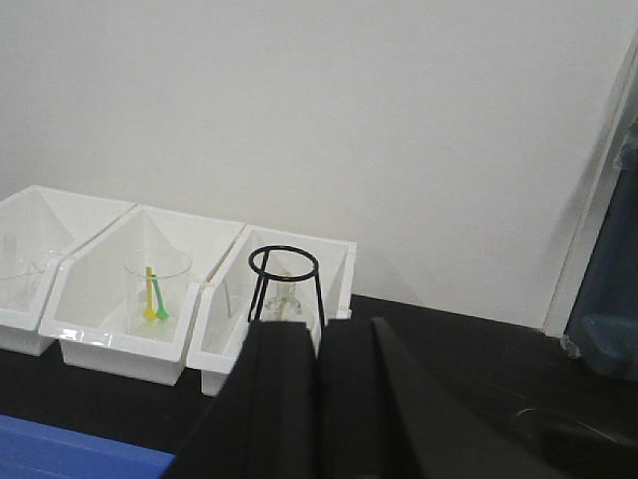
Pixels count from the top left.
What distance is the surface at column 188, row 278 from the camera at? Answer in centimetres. 62.6
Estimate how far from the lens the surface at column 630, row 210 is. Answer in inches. 26.9
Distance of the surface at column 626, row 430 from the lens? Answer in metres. 0.621
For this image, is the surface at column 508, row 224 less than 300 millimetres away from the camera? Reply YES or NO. NO
